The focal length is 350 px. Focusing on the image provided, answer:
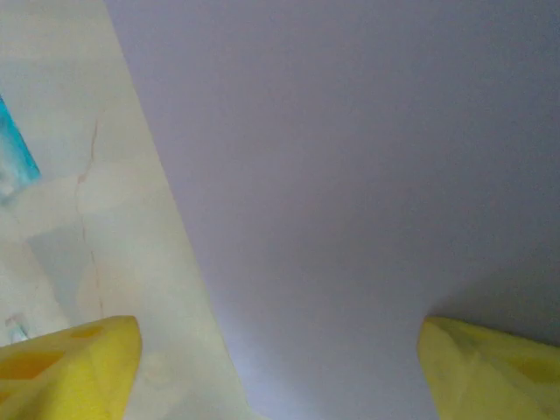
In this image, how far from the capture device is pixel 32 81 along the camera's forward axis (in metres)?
0.17

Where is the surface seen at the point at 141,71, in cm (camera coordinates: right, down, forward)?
(-4.8, -4.9, 12.0)

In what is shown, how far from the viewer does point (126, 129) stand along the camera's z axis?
138mm

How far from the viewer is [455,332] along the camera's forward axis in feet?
0.26

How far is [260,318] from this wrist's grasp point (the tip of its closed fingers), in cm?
4.0

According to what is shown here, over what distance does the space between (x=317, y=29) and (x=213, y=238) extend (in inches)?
3.17

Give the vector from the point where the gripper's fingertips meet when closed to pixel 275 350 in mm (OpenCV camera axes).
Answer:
(-3, 21, 40)

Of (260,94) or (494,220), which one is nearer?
(494,220)

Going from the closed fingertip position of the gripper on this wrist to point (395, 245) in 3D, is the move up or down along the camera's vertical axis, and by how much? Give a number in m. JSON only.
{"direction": "up", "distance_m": 0.025}

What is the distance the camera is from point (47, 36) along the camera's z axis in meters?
0.15

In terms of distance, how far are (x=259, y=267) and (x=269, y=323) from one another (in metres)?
0.02

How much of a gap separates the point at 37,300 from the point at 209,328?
0.27m

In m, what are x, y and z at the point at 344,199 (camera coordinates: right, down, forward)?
(0.018, -0.003, 0.091)

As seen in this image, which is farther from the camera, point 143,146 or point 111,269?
point 111,269

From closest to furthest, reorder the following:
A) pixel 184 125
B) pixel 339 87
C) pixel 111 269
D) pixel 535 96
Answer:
pixel 535 96, pixel 339 87, pixel 184 125, pixel 111 269

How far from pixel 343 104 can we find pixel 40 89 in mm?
163

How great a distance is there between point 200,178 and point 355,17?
0.237 feet

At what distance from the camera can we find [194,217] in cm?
13.3

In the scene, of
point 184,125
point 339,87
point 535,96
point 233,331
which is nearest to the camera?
point 535,96

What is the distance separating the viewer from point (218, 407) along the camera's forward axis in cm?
18.2

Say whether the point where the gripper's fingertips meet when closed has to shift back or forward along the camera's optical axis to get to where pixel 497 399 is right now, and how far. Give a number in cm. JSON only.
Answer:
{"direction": "back", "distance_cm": 3.0}

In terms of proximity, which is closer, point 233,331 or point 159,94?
point 159,94

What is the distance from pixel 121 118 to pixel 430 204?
0.12 m

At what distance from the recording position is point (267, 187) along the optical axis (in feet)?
0.35

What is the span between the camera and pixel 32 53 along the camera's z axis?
160mm

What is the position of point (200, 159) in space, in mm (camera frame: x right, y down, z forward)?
(-27, -17, 118)

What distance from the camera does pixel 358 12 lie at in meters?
0.07
